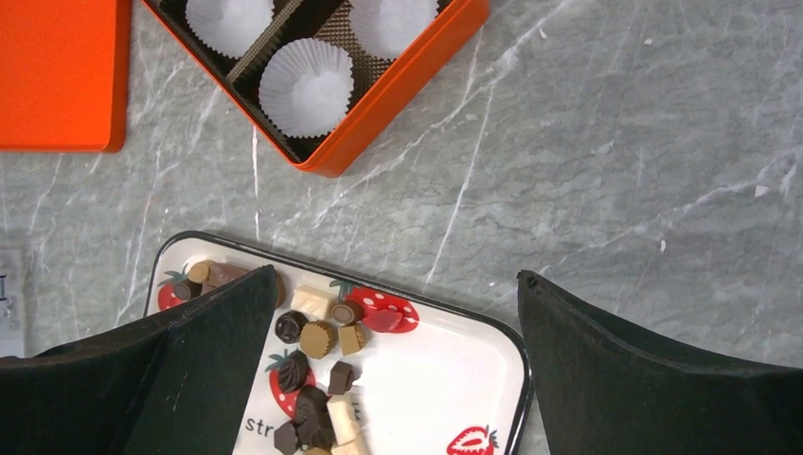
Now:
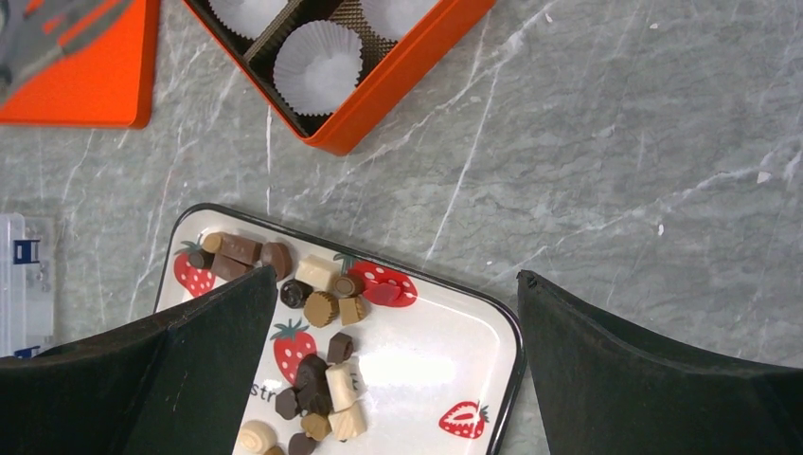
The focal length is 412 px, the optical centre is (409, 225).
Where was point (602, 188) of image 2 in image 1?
[603, 205]
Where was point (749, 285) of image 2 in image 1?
[751, 298]
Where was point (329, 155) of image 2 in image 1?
[320, 178]
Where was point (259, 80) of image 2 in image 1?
[244, 101]
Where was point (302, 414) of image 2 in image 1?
[303, 449]
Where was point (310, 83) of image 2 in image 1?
[297, 103]
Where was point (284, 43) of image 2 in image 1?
[269, 61]
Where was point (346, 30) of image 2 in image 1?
[335, 48]
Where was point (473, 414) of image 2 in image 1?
[482, 440]
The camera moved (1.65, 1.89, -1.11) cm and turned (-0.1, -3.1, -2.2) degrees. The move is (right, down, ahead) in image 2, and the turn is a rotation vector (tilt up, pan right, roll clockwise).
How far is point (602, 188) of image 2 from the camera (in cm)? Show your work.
Same point in image 1: (603, 205)
Lens distortion: small
Without the rotation = (603, 205) rotated by (0.1, 3.1, 2.2) degrees = (632, 212)
Shift in x = 632 − 602 = 30 px
Pixels from centre = 632 − 409 = 223 px
Depth = (focal length × move right − pixels from centre × move ahead) / shift = (412 × 1.65 − 223 × (-1.11)) / 30 = (679.8 − (-247.53)) / 30 = 927.33 / 30 = 30.9 cm
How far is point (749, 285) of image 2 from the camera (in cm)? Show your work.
Same point in image 1: (751, 298)
Lens distortion: small
Without the rotation = (751, 298) rotated by (0.1, 3.1, 2.2) degrees = (787, 315)
Shift in x = 787 − 749 = 38 px
Pixels from centre = 787 − 409 = 378 px
Depth = (focal length × move right − pixels from centre × move ahead) / shift = (412 × 1.65 − 378 × (-1.11)) / 38 = (679.8 − (-419.58)) / 38 = 1099.38 / 38 = 28.9 cm
